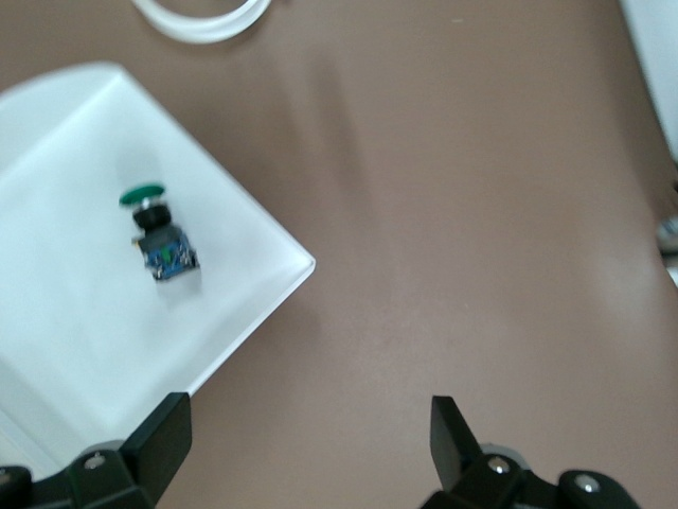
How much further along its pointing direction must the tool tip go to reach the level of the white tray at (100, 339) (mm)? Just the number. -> 192
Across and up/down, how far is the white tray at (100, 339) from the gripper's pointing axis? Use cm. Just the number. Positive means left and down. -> (+19.9, +3.6)
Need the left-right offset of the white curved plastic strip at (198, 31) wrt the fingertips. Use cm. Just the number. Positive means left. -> +14.3
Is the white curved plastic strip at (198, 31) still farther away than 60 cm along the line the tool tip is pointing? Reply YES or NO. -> NO.
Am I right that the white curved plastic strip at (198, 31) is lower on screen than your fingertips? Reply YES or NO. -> NO.
